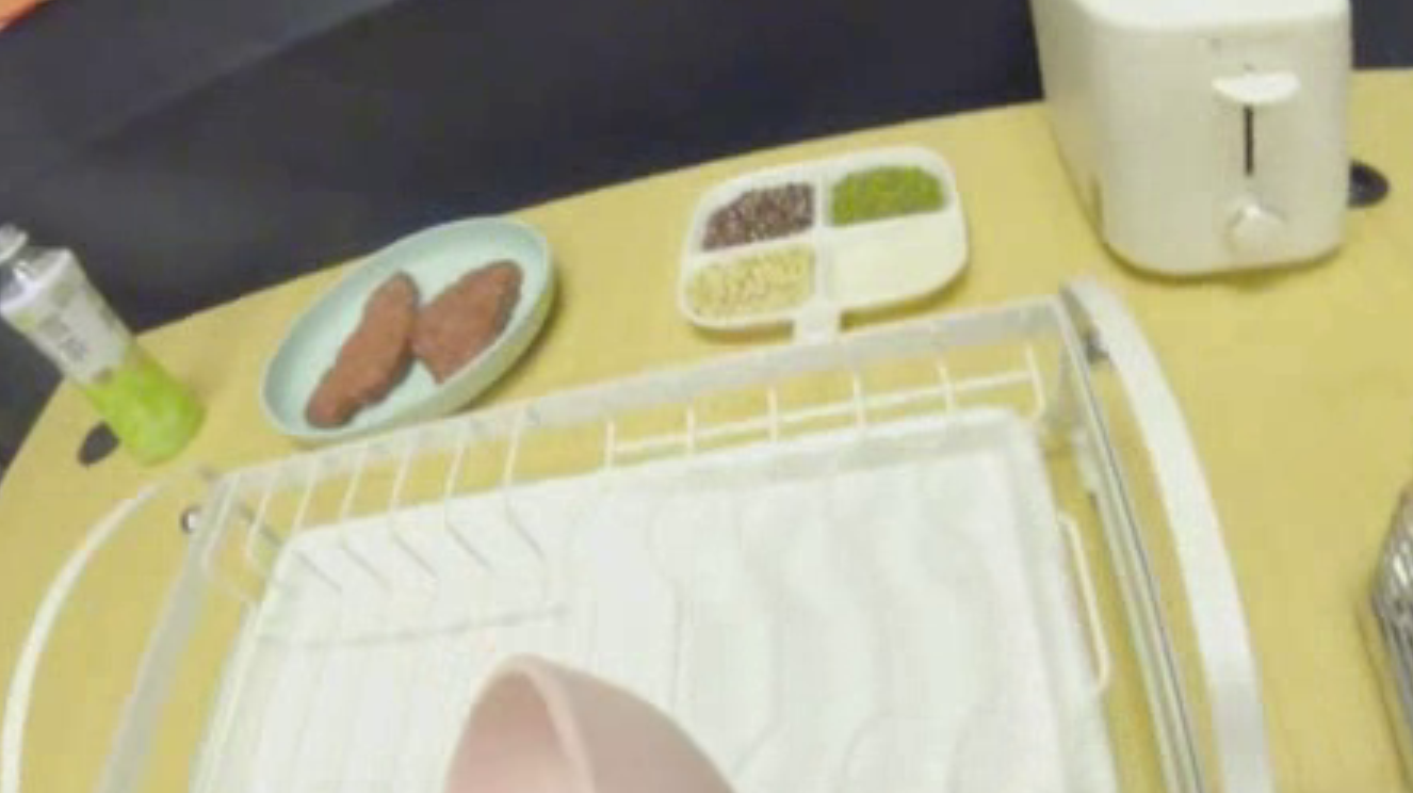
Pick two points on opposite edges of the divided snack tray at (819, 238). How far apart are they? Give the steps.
True size ≈ 16.6 cm
Edge pixels: (678, 274), (968, 222)
Apparent size = √((968 - 678)² + (274 - 222)²) = 295 px
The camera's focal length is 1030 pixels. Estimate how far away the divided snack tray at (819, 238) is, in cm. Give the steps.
Distance = focal length × true size / apparent size = 1030 × 16.6 / 295 = 58.0 cm
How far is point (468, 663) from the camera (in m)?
0.418
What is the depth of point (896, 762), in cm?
34.1
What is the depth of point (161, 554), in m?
0.558
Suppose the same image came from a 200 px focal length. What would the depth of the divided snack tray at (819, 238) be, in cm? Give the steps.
Distance = focal length × true size / apparent size = 200 × 16.6 / 295 = 11.3 cm
